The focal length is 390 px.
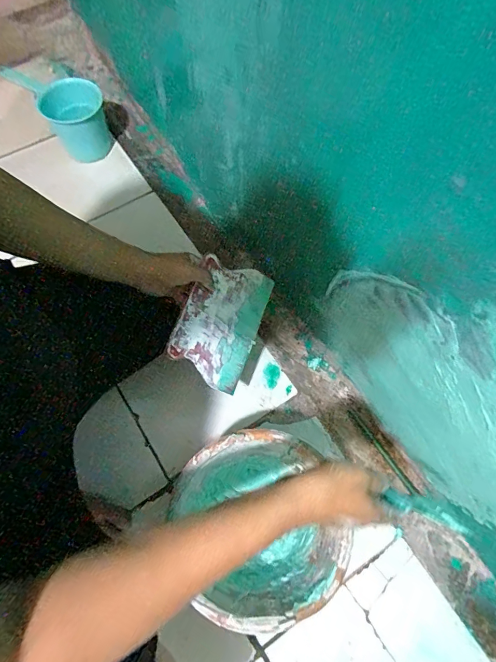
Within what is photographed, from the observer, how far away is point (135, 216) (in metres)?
0.988

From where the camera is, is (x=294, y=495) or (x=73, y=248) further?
(x=73, y=248)

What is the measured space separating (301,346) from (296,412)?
138mm

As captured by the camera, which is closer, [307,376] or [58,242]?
[58,242]

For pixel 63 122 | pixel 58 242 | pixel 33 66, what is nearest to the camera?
pixel 58 242

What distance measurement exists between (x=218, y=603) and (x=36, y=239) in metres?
0.540

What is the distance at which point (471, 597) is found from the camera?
671 millimetres

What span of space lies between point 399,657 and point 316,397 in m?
0.435

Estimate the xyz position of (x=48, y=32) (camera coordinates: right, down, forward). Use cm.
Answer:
(-58.4, -87.4, 114.9)

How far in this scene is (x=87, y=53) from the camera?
116.7 cm

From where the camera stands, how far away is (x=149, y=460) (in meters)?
0.737

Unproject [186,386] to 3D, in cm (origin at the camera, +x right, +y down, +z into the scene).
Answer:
(-12.4, 11.3, 79.7)

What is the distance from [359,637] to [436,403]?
0.422 meters

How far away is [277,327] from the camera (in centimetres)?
83.1

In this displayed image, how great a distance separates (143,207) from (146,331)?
487 mm

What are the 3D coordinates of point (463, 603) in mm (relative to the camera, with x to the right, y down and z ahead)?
(364, 460, 670)

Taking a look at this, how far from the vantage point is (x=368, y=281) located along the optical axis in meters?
0.520

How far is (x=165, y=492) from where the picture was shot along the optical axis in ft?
2.338

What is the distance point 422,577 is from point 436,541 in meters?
0.063

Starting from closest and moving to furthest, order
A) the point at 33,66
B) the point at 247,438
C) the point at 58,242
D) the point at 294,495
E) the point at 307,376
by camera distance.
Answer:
the point at 294,495 → the point at 58,242 → the point at 247,438 → the point at 307,376 → the point at 33,66

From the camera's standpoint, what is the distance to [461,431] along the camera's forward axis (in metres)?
0.520

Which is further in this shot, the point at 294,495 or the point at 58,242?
the point at 58,242

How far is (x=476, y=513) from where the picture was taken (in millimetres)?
616
